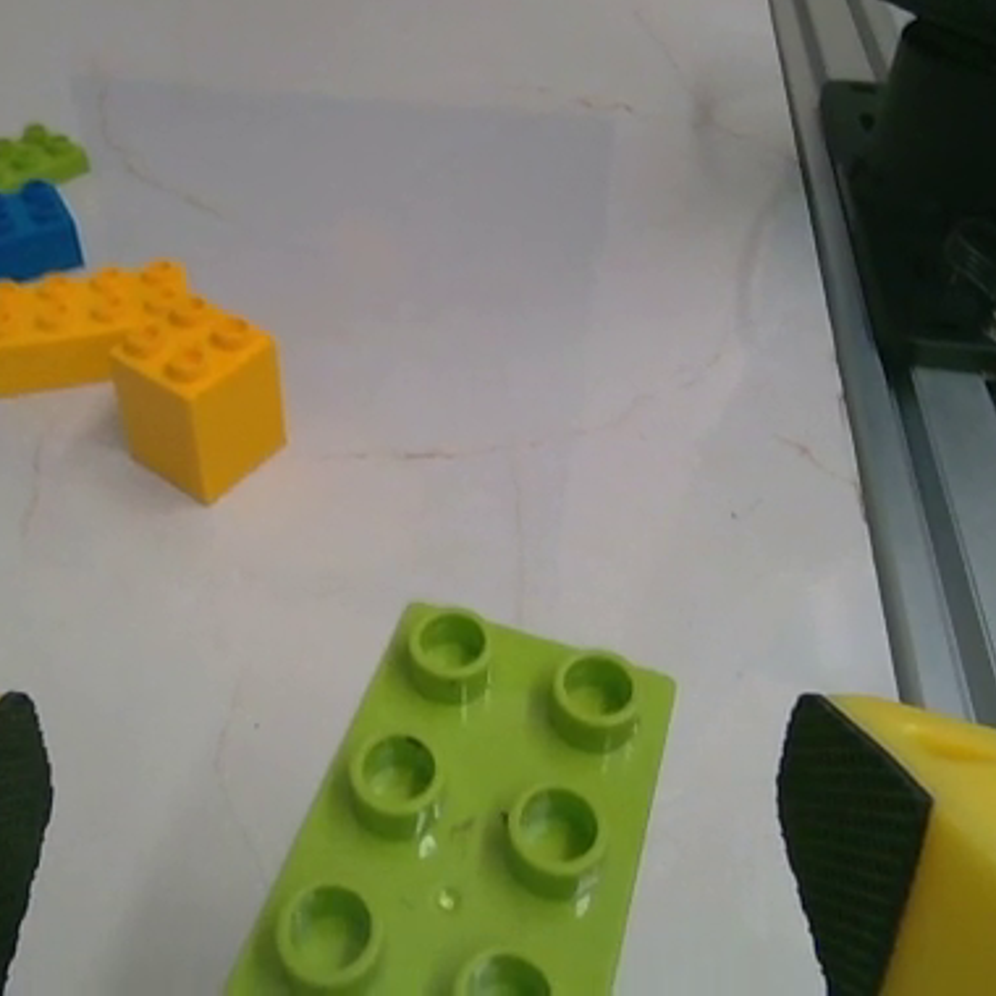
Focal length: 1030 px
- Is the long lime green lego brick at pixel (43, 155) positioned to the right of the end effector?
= nope
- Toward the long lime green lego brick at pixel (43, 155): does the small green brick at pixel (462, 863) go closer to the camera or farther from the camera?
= farther
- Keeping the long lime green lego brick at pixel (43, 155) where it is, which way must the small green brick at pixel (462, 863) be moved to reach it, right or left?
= left
